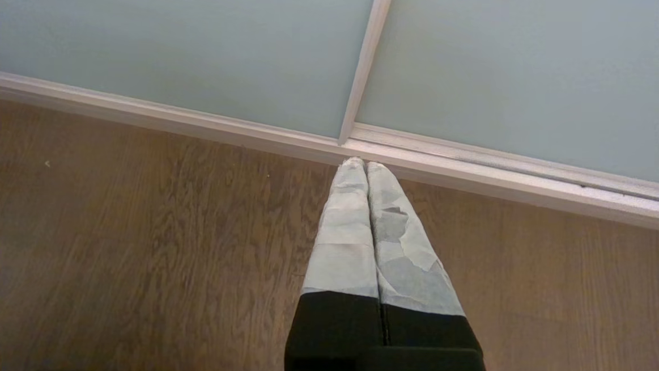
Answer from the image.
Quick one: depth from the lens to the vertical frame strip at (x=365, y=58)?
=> 438 millimetres
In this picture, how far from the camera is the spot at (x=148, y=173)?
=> 714 millimetres
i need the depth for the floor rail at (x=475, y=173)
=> 702 millimetres
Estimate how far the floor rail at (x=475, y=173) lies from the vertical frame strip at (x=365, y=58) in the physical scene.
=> 379 millimetres
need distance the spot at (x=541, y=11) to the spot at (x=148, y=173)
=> 689 millimetres
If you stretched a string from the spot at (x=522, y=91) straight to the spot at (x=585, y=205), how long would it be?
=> 433 millimetres
